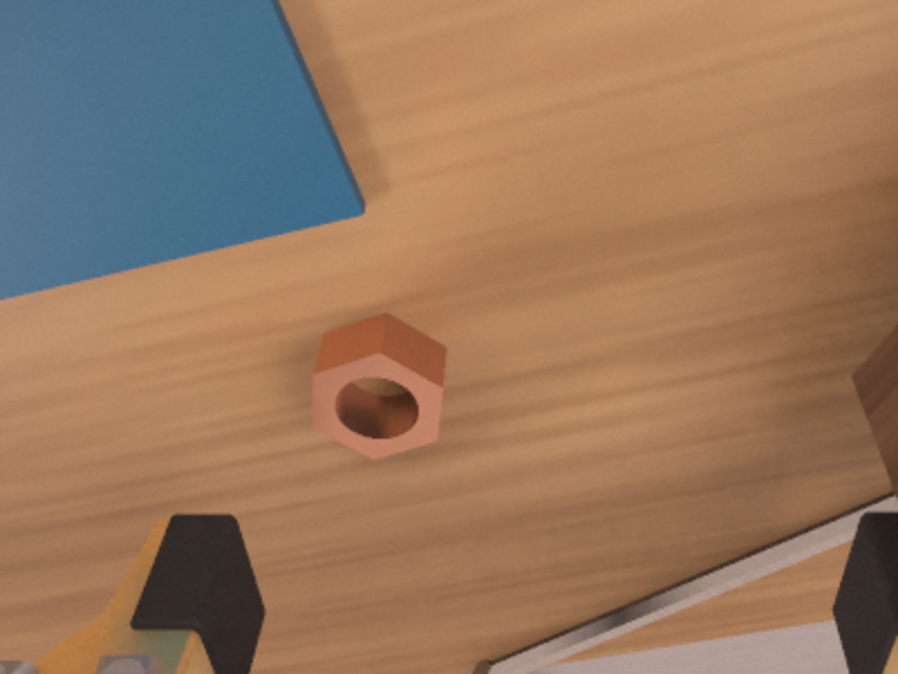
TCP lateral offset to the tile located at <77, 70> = Left 48 mm
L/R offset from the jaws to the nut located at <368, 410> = Left 24 mm
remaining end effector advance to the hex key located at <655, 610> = 15 mm
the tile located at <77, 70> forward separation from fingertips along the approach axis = 13 mm
